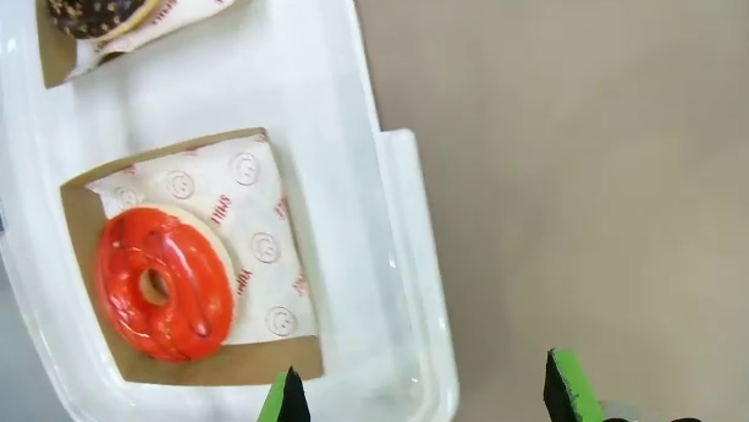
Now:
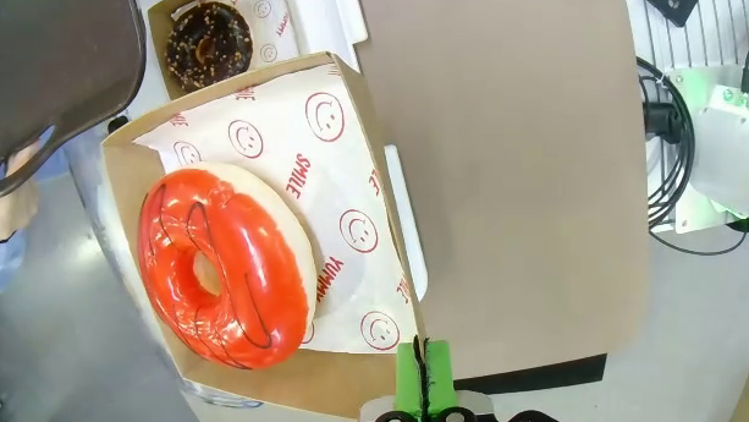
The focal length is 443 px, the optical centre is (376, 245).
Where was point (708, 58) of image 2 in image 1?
out of view
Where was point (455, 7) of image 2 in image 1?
out of view
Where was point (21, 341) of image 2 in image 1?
out of view
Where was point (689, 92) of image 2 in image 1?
out of view
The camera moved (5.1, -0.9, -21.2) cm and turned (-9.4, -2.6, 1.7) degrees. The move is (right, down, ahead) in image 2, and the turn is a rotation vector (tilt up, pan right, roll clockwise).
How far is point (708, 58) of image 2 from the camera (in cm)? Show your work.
In image 1: out of view, so can't triangulate
Depth by eye ≈ 46.7 cm
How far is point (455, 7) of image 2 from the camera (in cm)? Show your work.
In image 1: out of view, so can't triangulate
Depth by eye ≈ 37.2 cm
